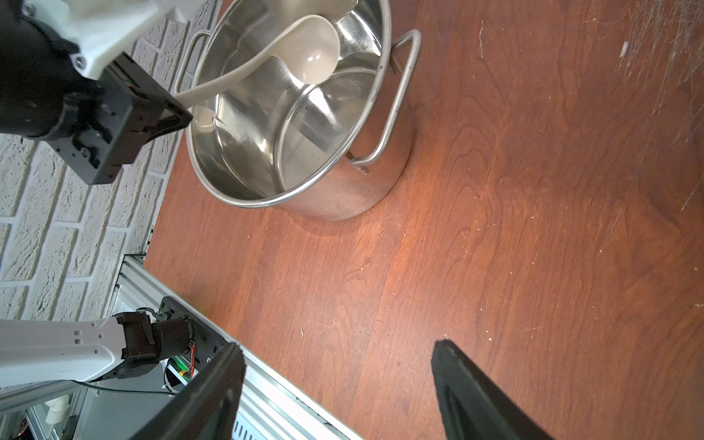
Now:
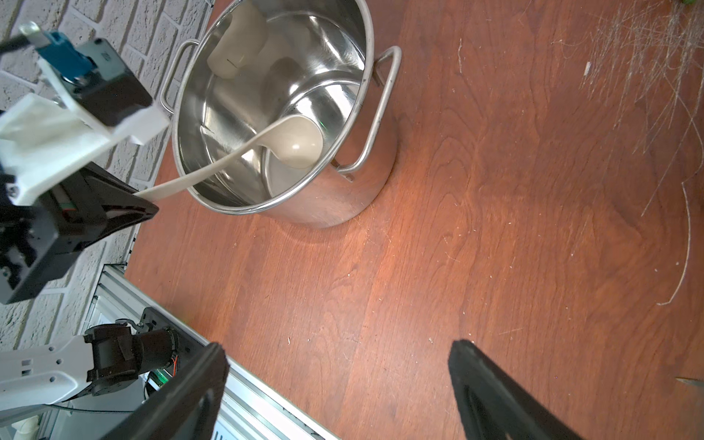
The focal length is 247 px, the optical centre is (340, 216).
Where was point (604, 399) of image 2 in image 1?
[632, 403]
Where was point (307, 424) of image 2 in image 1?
[320, 414]
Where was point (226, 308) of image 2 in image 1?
[240, 299]
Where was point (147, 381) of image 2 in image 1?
[167, 366]
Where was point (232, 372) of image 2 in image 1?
[248, 364]
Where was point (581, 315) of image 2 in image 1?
[609, 315]
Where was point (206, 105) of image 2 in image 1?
[218, 96]
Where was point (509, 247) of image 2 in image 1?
[531, 242]
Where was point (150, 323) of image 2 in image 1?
[168, 311]
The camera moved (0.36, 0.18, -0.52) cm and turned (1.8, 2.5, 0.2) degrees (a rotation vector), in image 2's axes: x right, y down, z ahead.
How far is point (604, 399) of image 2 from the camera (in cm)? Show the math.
In image 1: (632, 403)
Lens distortion: small, but non-square pixels can throw off triangulation
Depth by eye ≈ 24.1 cm
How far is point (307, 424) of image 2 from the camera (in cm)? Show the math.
In image 1: (320, 414)
Lens distortion: small, but non-square pixels can throw off triangulation
Depth by eye ≈ 34.7 cm
